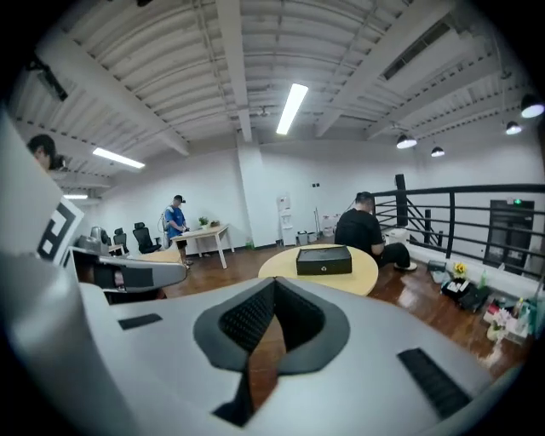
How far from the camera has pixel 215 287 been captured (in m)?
1.794

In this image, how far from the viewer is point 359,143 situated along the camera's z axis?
3.402m

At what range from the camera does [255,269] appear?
2.279 meters

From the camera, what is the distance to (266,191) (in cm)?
321.6

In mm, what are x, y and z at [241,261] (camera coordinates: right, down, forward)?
(-703, 1009, 2676)

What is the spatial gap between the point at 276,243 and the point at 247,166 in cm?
214.9

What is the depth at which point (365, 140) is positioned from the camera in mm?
3378

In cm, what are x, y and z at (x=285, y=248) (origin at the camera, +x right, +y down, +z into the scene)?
(30.2, 81.2, 314.0)

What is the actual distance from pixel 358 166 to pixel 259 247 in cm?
385.7

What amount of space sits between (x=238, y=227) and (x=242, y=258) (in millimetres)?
876

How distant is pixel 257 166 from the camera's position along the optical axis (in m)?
3.116

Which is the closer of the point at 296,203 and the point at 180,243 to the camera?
the point at 180,243

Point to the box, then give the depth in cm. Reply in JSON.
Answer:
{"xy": [324, 260], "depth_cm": 54.4}

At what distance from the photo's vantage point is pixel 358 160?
3.437m

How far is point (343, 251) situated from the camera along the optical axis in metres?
0.582

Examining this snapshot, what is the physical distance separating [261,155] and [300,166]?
3.581 feet

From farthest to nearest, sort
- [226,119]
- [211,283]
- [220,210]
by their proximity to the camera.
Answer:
[220,210]
[226,119]
[211,283]

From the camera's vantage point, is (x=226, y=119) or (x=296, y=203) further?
(x=296, y=203)
